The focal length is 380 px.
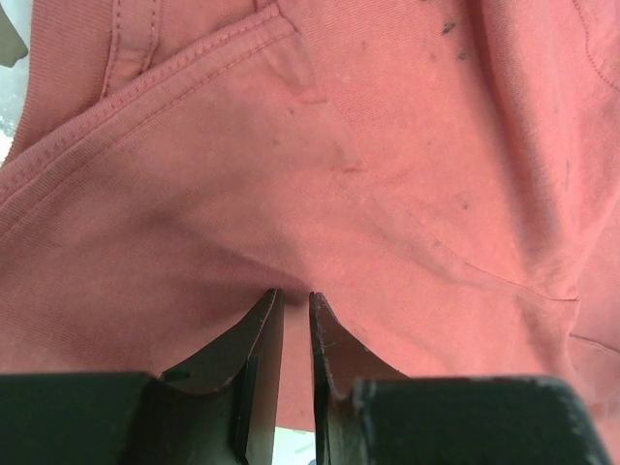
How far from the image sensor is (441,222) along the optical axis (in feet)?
0.580

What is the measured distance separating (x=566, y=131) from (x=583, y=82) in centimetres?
2.9

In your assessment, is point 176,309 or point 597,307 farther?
point 597,307

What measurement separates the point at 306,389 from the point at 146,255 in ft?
0.326

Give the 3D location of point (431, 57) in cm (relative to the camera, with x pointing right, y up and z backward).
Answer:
(4.4, 6.8, -14.2)

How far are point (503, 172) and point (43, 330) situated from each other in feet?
0.644

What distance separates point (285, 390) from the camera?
0.568ft

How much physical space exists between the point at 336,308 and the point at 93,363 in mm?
96

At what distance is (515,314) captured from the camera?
9.02 inches

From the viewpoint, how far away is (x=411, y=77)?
142mm

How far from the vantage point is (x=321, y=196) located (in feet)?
0.479

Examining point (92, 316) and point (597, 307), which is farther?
point (597, 307)

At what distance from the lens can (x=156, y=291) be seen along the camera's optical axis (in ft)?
0.433

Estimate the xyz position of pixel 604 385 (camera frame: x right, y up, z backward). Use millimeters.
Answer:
(246, -127, -318)

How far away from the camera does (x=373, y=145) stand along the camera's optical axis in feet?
0.484

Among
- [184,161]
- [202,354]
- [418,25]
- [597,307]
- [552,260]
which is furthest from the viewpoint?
[597,307]

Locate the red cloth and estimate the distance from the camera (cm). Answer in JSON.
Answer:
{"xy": [387, 145], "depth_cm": 15.0}

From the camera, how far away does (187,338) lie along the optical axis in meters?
0.143
